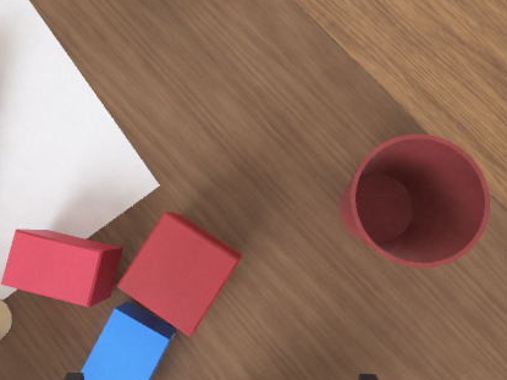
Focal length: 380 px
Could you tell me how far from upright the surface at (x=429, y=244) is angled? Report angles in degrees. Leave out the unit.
8

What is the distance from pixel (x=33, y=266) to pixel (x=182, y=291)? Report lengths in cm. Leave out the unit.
7.5

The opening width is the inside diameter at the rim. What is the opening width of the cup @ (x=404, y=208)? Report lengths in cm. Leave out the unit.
5.0

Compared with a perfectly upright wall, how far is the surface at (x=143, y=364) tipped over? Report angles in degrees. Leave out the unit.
90

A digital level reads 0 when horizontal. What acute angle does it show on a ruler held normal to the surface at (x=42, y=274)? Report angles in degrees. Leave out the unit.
90

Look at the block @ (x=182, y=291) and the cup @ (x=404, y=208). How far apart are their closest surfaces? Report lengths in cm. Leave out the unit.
5.1

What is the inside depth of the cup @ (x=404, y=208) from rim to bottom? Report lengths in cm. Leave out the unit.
4.9

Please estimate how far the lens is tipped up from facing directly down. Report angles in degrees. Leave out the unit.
6

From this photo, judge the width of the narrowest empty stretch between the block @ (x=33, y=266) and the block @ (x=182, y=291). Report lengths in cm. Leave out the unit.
1.3

